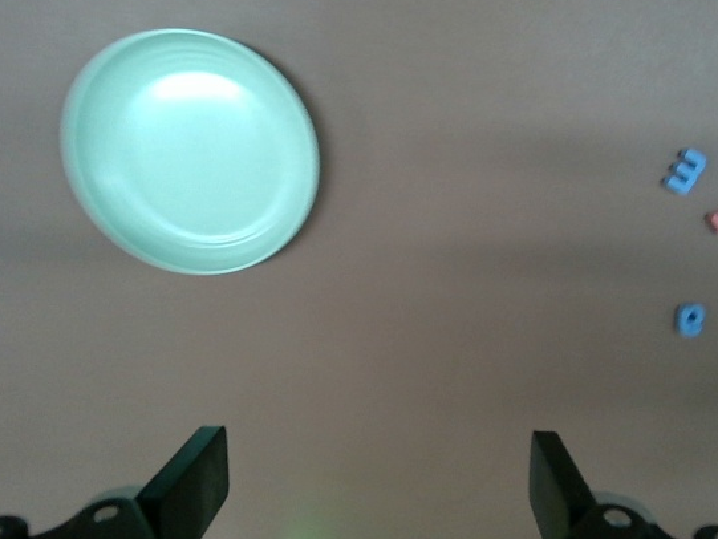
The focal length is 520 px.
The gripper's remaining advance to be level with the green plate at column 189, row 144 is 11.2 in.
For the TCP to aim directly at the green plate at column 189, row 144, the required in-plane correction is 7.1 in left and 5.4 in up.
